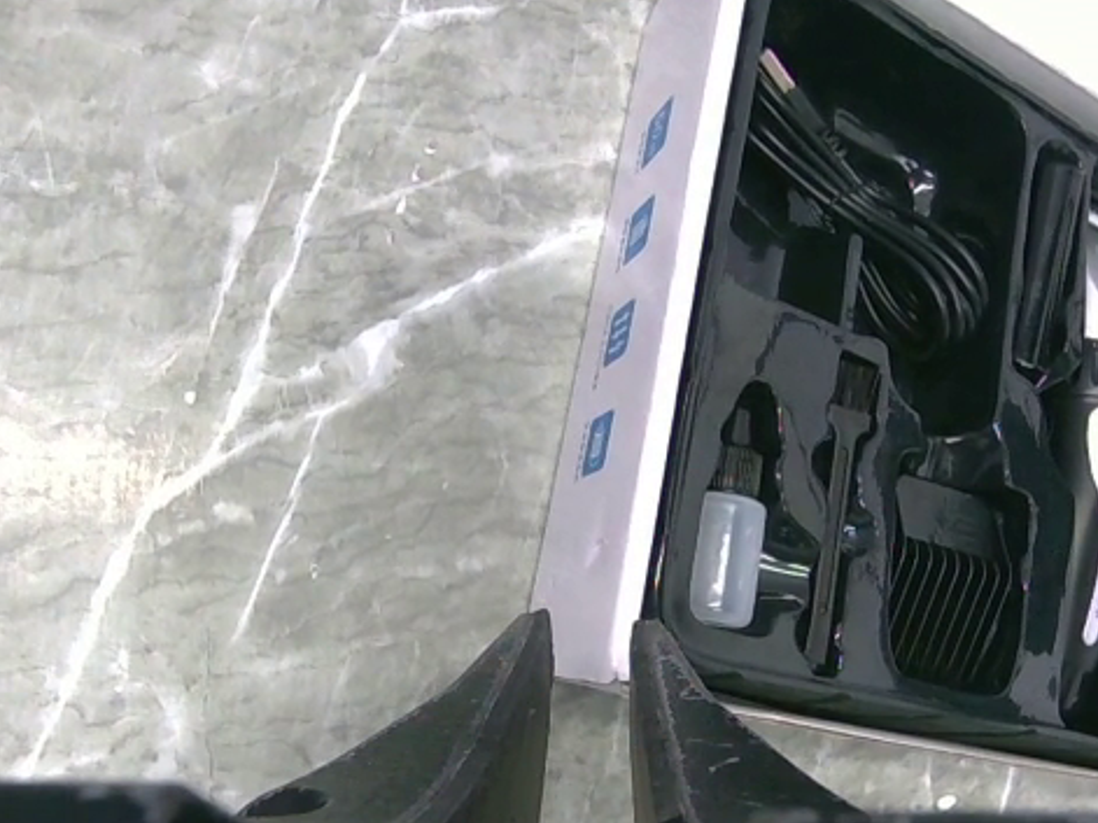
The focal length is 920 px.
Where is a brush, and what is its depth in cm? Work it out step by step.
Pixel: (849, 413)
Edges: (811, 667), (859, 358)
Apparent span = √((859 − 811)² + (667 − 358)²) = 313 px
Physical span ≈ 8.2 cm
Depth = focal length × physical span ÷ apparent span = 920 × 8.2 ÷ 313 = 24.1 cm
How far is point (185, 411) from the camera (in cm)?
21.7
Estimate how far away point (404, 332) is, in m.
0.242
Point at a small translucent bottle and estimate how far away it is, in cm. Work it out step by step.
Pixel: (730, 535)
Edges: (719, 626), (744, 411)
Apparent span = √((744 − 719)² + (626 − 411)²) = 216 px
Physical span ≈ 5.4 cm
Depth = focal length × physical span ÷ apparent span = 920 × 5.4 ÷ 216 = 23.0 cm
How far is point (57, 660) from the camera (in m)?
0.201
